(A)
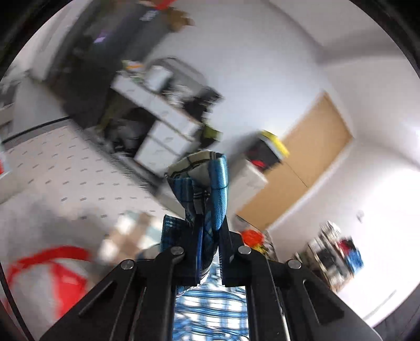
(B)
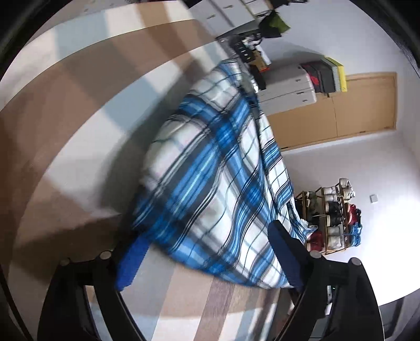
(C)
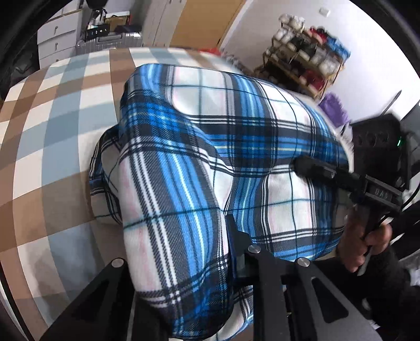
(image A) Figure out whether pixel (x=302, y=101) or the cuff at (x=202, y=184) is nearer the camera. the cuff at (x=202, y=184)
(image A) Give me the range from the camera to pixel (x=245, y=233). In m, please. 1.82 m
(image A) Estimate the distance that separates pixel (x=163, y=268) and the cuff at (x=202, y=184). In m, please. 0.06 m
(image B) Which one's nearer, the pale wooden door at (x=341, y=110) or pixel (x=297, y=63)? pixel (x=297, y=63)
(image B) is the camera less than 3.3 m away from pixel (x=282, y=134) yep
